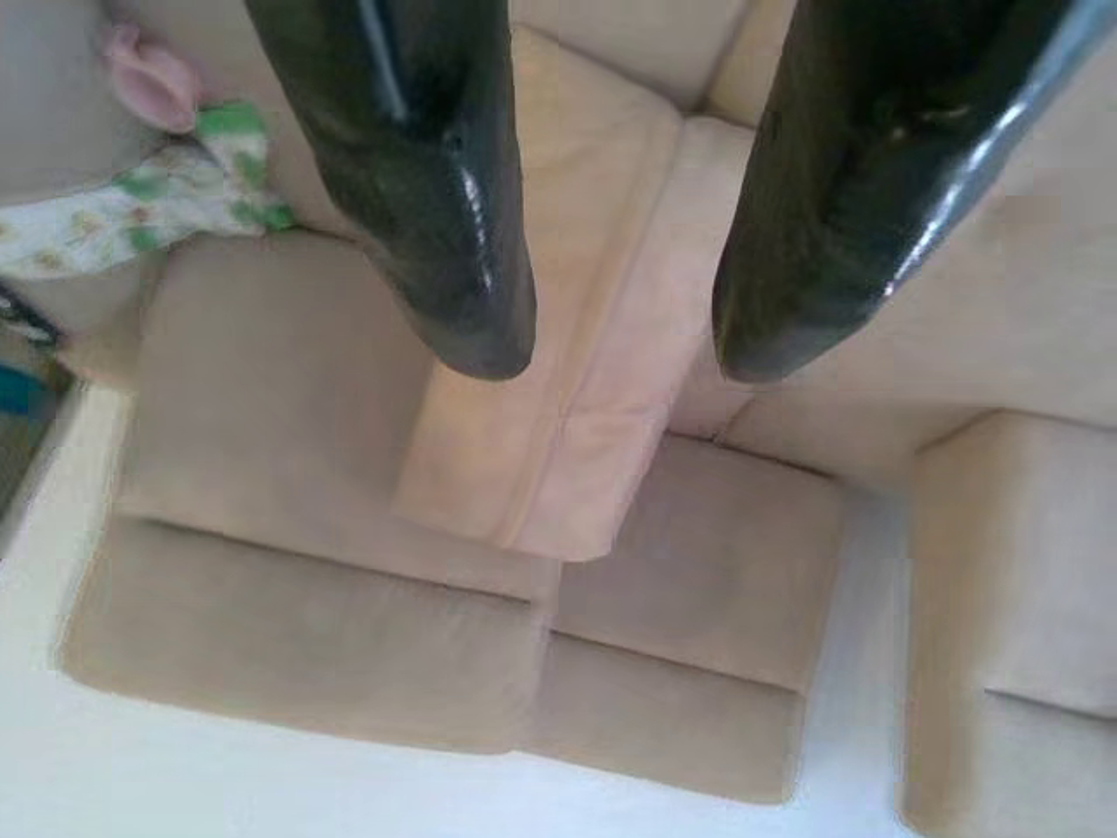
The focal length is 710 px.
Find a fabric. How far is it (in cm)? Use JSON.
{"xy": [196, 620], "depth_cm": 85.1}
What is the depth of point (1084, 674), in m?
0.91
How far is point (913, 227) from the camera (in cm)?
6.2
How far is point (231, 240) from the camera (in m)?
0.87
